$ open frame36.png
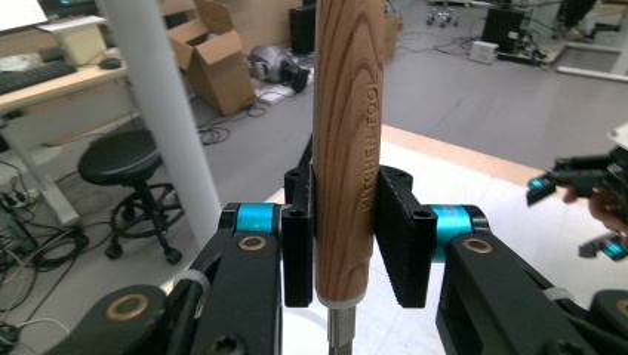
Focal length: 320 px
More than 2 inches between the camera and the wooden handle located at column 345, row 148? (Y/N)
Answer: Y
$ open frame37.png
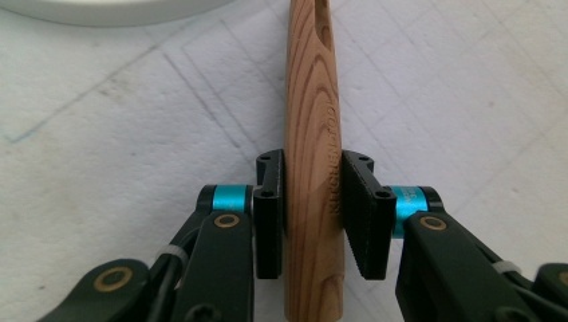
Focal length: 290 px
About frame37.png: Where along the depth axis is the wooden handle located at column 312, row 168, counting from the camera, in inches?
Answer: 3 inches
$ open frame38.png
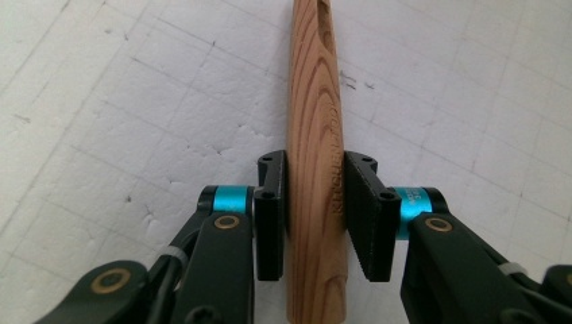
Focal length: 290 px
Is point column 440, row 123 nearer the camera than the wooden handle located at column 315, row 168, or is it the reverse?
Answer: the wooden handle located at column 315, row 168
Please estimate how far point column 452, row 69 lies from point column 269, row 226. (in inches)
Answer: 4 inches
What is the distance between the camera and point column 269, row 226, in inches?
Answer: 3 inches
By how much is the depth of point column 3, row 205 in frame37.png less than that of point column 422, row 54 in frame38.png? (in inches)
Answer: 1 inch
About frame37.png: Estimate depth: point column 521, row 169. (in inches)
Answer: 5 inches
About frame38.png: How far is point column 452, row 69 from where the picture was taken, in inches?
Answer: 5 inches
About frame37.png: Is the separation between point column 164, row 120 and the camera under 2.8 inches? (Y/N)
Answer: N
